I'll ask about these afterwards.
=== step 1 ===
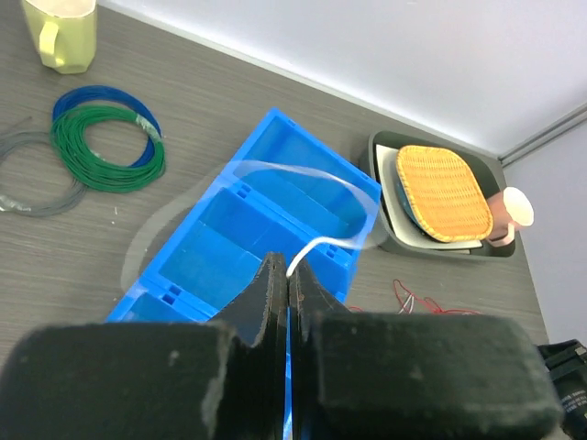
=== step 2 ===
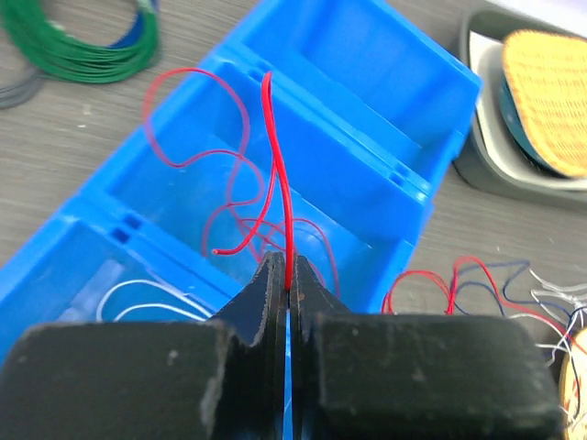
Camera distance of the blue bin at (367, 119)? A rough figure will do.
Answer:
Measured from the camera, the blue bin at (367, 119) is 427 mm away.
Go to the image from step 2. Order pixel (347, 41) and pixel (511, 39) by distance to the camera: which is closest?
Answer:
Between pixel (347, 41) and pixel (511, 39), the lens is nearest to pixel (347, 41).
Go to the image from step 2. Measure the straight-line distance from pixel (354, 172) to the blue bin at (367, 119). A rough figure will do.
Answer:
The 3D distance between pixel (354, 172) and the blue bin at (367, 119) comes to 159 mm.
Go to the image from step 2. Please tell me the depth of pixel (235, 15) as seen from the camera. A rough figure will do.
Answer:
Looking through the camera, pixel (235, 15) is about 411 mm away.
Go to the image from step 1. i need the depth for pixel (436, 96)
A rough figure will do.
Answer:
From the lens, pixel (436, 96) is about 806 mm away.
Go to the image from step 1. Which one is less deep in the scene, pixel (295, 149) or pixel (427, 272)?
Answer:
Of pixel (295, 149) and pixel (427, 272), the one in front from the camera's view is pixel (295, 149).
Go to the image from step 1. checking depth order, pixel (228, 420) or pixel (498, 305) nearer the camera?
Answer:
Between pixel (228, 420) and pixel (498, 305), the lens is nearest to pixel (228, 420).
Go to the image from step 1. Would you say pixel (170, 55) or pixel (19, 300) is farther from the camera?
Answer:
For pixel (170, 55) versus pixel (19, 300), the deeper object is pixel (170, 55).
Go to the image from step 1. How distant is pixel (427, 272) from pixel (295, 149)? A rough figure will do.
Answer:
The estimated distance from pixel (427, 272) to pixel (295, 149) is 343 mm.
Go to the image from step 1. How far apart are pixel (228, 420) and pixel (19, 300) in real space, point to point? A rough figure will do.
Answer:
As the crow flies, pixel (228, 420) to pixel (19, 300) is 463 mm.
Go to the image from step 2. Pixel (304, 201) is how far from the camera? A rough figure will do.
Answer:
The picture puts pixel (304, 201) at a depth of 375 mm.
